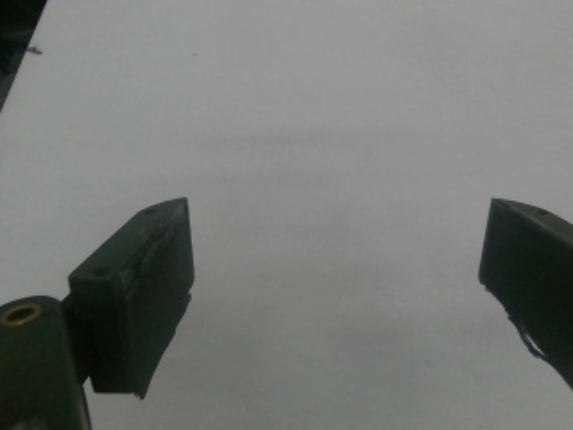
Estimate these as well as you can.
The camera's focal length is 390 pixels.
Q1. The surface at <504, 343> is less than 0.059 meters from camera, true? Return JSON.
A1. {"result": false}

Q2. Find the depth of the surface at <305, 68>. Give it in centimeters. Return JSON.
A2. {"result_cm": 18.9}

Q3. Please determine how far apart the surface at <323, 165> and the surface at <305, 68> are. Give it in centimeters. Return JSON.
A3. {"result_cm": 5.9}

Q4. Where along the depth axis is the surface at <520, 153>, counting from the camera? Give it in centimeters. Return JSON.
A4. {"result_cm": 16.5}

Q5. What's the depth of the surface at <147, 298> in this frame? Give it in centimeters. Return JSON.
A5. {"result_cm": 7.4}

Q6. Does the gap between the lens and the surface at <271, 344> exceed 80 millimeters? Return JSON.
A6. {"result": true}

